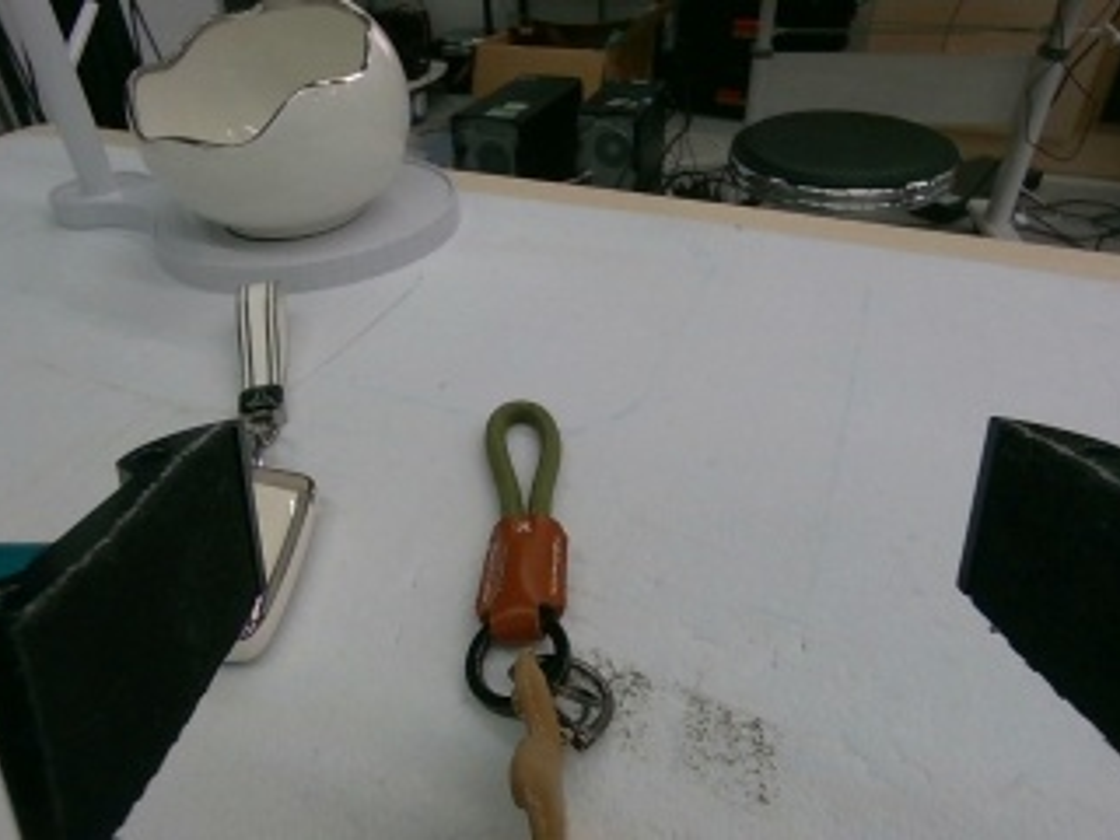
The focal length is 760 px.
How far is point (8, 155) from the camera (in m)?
0.57
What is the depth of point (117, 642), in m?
0.07
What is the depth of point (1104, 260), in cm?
38.8
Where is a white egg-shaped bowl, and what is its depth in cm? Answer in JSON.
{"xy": [309, 57], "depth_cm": 40.0}
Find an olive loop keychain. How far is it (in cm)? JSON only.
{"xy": [526, 568], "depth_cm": 20.5}
